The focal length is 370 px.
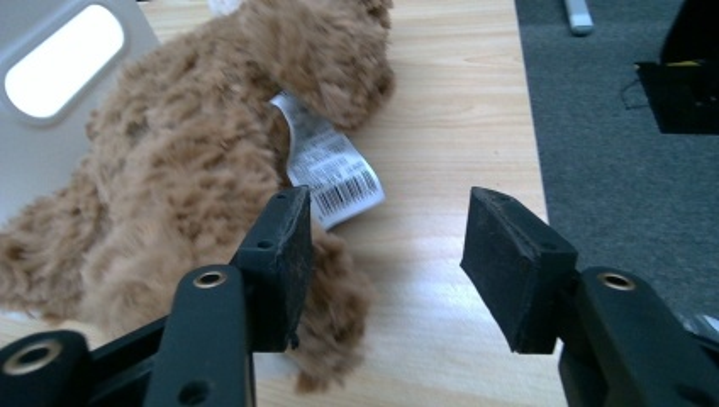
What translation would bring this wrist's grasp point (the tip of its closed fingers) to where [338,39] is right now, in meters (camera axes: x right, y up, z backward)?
(-0.016, 0.066, -0.021)

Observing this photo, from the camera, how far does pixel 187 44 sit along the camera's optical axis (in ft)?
0.546

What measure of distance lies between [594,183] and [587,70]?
1.589ft

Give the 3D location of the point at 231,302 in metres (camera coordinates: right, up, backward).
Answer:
(-0.021, -0.017, -0.061)

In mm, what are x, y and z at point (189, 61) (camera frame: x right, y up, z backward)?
(-73, 61, -157)

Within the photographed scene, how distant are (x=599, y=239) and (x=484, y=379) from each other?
848 millimetres

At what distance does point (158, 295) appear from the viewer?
9.9 cm

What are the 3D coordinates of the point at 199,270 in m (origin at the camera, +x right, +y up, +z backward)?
(-0.030, -0.013, -0.070)

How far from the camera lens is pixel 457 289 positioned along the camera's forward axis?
7.63 inches

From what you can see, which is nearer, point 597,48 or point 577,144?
point 577,144

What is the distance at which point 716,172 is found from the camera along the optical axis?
90.1cm

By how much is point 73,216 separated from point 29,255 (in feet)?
0.082

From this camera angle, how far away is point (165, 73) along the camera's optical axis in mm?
155

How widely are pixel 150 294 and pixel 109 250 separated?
0.135 feet

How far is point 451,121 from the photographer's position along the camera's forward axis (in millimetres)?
269

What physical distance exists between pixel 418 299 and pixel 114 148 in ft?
0.520

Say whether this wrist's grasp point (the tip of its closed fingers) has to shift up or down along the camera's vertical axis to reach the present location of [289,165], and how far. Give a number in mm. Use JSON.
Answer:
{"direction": "up", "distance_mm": 23}

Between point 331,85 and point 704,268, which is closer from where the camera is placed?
point 331,85

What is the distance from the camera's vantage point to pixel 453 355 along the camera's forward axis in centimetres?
17.5

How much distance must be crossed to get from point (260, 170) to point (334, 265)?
0.054 m

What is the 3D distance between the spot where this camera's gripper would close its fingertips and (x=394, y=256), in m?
0.102

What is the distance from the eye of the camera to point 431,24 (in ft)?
1.152

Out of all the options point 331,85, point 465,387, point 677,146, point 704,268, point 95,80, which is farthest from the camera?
point 677,146

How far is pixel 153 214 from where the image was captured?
0.125 m

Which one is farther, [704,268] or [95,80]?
[704,268]

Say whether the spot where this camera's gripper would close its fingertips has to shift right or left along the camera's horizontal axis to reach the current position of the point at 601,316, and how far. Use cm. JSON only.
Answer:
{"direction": "right", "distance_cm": 2.9}

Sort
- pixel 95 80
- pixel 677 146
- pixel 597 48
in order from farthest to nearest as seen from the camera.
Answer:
pixel 597 48, pixel 677 146, pixel 95 80
